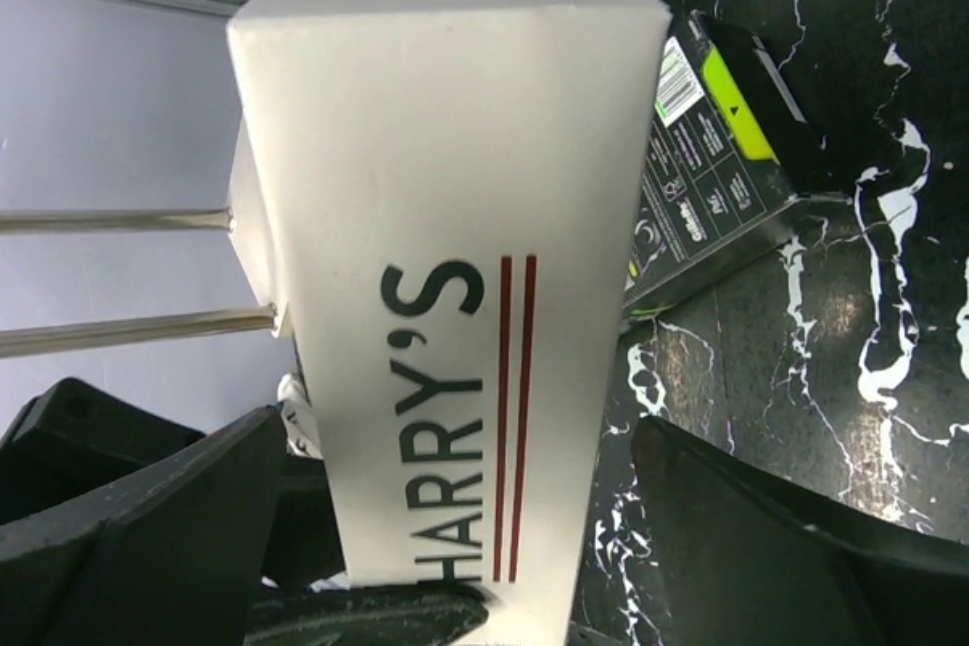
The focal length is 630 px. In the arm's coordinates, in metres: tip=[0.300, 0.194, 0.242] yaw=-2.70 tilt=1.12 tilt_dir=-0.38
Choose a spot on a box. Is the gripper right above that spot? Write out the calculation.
Box: at (734, 169)
Spot straight below the gripper: (868, 343)
Error right in the image ≈ -0.035 m
Error up in the image ≈ 0.075 m
Image right, in the arm's axes = (cos(yaw), sin(yaw)) = (cos(-2.70), sin(-2.70)) = (-0.904, -0.427)
Image up, in the arm's axes = (-sin(yaw), cos(yaw)) = (0.427, -0.904)
Move = error right * image right + error up * image up = -0.035 * (-0.904, -0.427) + 0.075 * (0.427, -0.904) = (0.064, -0.053) m
Goal = tip + move = (0.300, 0.194) + (0.064, -0.053) = (0.364, 0.141) m
Length of the move = sqrt(0.064^2 + (-0.053)^2) = 0.083 m
Lined up (within 0.02 m)? 0.083 >= 0.02, so no
